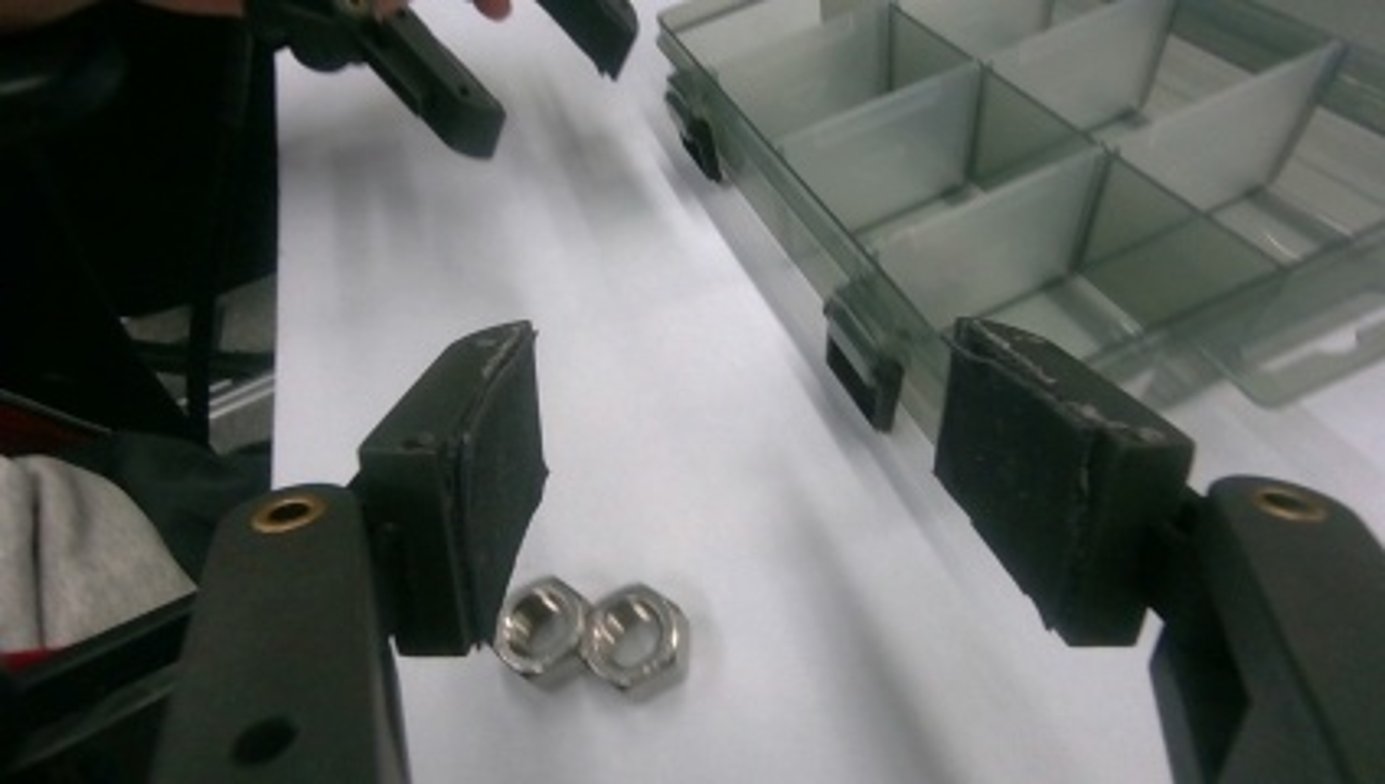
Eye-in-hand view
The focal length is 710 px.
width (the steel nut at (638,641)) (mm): 23
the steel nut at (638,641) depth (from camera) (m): 0.155
